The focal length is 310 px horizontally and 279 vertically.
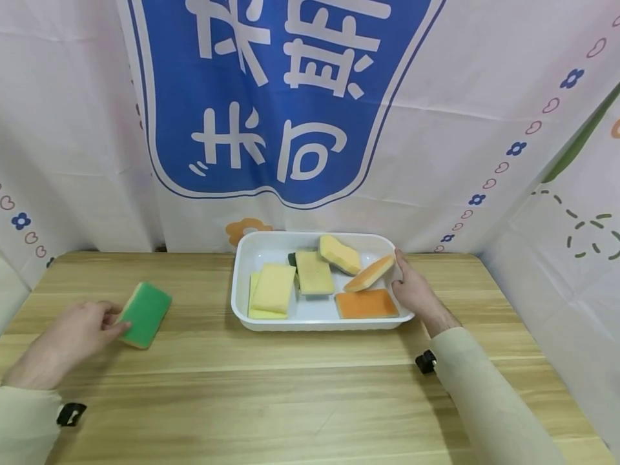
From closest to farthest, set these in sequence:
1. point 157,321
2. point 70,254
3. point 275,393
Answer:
point 275,393, point 157,321, point 70,254

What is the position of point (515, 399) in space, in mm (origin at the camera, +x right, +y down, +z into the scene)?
(280, 253, 428)

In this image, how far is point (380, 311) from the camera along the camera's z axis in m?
0.64

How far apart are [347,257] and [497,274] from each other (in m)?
0.40

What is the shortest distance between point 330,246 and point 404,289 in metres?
0.18

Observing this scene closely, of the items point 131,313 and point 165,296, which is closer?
point 131,313

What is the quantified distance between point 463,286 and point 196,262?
2.043ft

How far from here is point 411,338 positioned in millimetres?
614

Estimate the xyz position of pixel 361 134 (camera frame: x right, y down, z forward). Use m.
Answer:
(0.088, -0.186, 0.536)

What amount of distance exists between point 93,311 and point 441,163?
65.4 centimetres

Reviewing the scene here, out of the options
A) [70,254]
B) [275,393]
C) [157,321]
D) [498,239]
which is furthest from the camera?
[498,239]

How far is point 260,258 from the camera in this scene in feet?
2.27

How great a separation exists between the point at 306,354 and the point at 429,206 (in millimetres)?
440

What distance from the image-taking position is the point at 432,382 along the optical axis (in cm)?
55.6

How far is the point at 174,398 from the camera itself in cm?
48.0

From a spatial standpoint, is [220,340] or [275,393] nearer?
[275,393]

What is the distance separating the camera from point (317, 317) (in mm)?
614

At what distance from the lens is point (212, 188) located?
0.57 m

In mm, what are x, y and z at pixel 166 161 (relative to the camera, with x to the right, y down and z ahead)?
(-240, -131, 514)

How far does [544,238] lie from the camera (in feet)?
2.17

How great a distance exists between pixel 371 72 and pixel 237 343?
0.55m

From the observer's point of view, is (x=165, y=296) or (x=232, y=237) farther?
(x=232, y=237)

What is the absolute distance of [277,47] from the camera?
40.8cm
